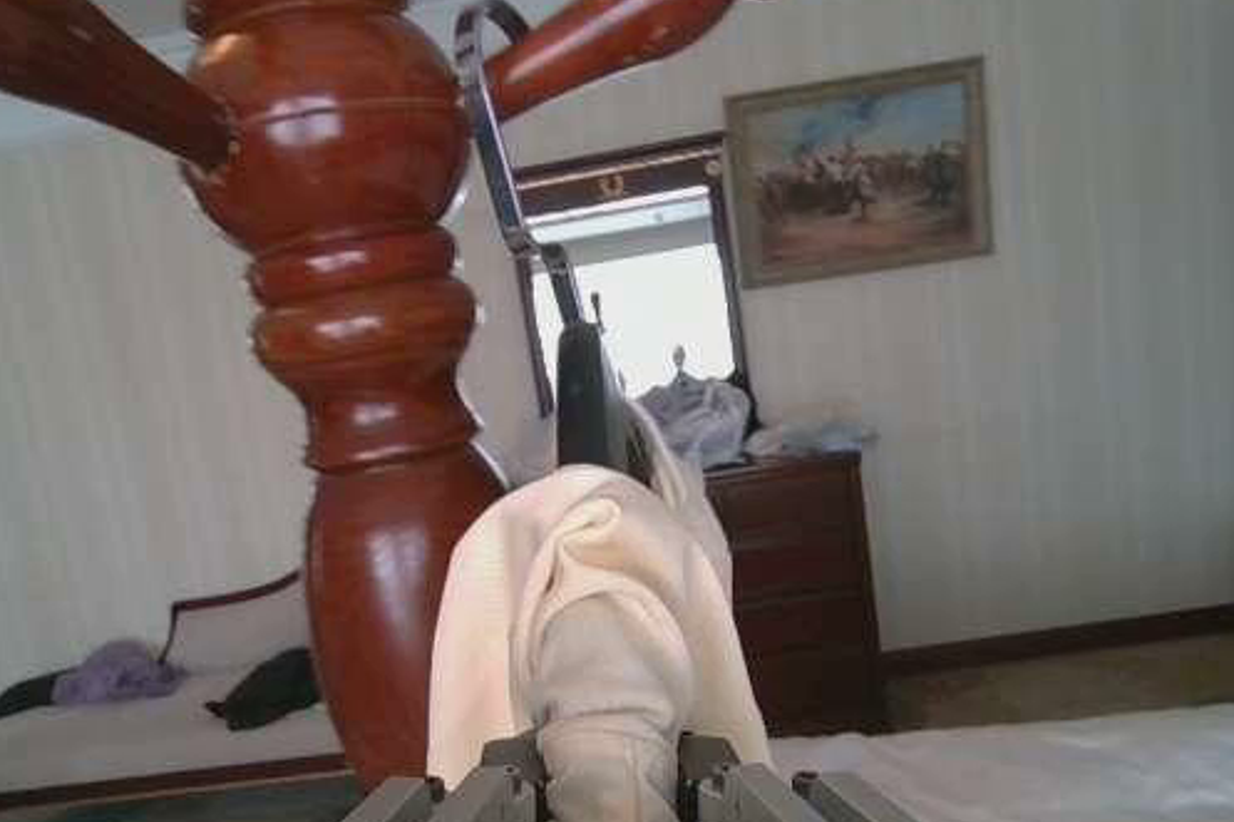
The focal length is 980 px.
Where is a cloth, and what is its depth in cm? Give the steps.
Location: (115, 671)
Edges: (58, 677), (171, 665)
Span in pixels = sqrt((171 - 58)^2 + (677 - 665)^2) = 114 px
True span ≈ 36.5 cm
Distance = focal length * true span / span in pixels = 980 * 36.5 / 114 = 313.8 cm
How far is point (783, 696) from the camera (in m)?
2.976
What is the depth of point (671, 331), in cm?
322.2
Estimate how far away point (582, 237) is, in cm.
317.3
